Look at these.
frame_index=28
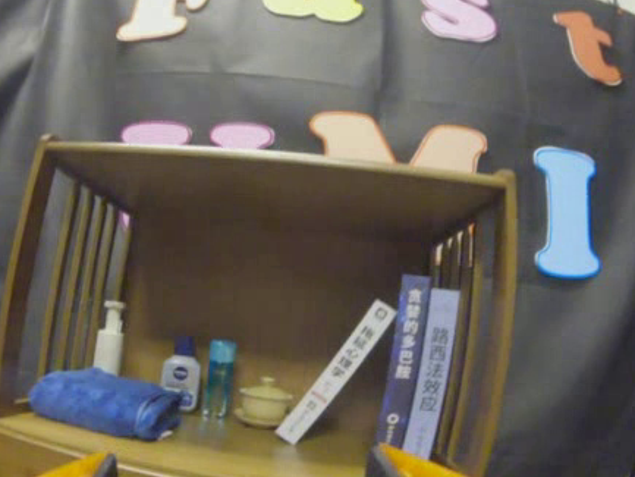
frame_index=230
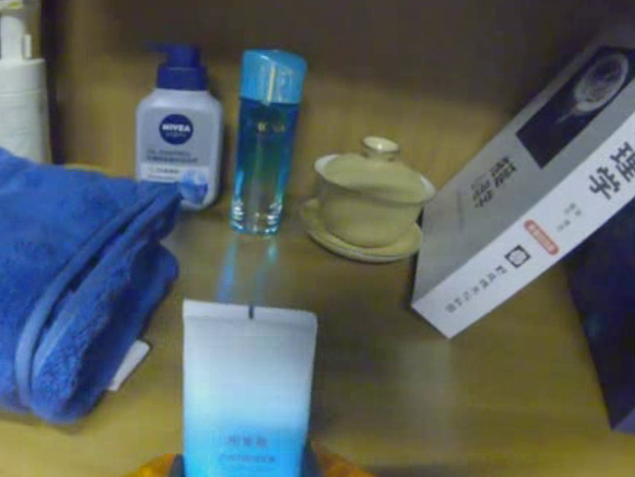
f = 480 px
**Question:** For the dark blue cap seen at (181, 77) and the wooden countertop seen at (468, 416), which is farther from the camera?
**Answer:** the dark blue cap

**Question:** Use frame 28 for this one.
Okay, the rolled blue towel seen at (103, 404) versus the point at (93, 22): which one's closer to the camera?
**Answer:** the rolled blue towel seen at (103, 404)

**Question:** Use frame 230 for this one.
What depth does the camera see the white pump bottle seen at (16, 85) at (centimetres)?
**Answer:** 26.4 centimeters

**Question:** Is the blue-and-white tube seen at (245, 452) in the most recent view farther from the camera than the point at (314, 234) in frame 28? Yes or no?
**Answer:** no

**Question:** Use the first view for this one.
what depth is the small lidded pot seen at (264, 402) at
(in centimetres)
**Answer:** 64.7 centimeters

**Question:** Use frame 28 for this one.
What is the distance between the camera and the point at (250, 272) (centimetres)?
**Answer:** 80.8 centimeters

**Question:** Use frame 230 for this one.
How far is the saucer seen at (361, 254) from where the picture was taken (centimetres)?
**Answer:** 29.9 centimeters

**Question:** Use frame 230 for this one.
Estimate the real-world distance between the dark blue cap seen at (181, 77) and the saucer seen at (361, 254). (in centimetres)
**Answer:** 17.5 centimeters

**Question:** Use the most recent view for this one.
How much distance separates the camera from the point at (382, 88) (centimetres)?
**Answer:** 34.9 centimeters

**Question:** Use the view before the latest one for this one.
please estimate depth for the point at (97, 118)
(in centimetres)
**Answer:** 92.4 centimeters

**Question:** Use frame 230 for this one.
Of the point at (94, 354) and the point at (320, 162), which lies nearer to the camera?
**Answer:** the point at (94, 354)

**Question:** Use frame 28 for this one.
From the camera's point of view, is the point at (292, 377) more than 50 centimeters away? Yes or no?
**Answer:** yes

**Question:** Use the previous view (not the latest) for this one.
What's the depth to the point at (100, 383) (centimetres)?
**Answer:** 52.5 centimeters

